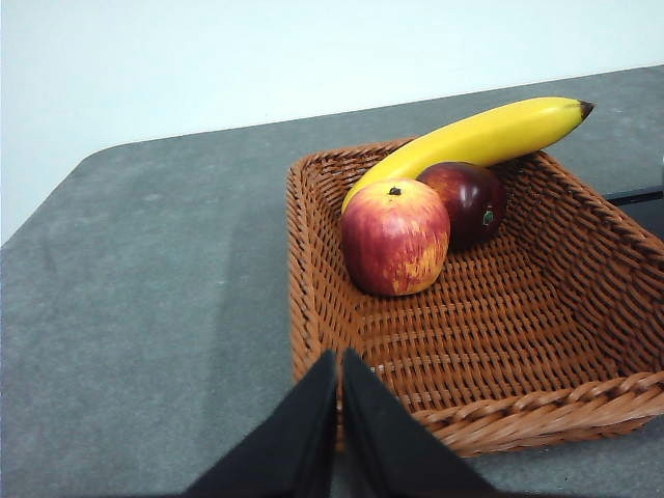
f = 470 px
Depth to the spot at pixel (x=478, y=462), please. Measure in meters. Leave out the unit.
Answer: 0.219
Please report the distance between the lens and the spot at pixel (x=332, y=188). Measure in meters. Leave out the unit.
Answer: 0.401
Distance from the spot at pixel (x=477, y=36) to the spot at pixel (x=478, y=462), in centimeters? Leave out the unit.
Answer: 60.0
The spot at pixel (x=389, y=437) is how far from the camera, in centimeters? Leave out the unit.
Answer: 8.0
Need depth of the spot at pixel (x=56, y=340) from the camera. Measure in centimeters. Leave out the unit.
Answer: 32.7
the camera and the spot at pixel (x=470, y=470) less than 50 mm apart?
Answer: no
